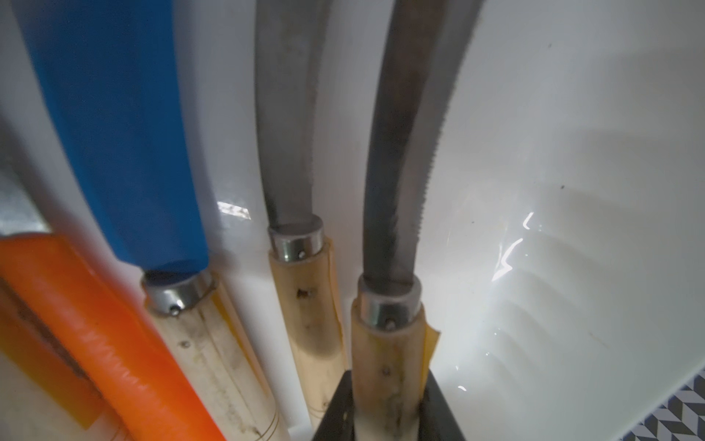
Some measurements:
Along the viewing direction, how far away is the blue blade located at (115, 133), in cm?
5.9 cm

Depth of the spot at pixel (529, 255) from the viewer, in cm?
11.6 cm

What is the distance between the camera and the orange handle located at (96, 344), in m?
0.081 m

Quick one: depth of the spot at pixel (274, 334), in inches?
4.6 in

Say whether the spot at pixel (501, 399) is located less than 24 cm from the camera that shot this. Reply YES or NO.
YES

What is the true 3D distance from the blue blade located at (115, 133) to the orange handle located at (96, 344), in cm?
6.7 cm

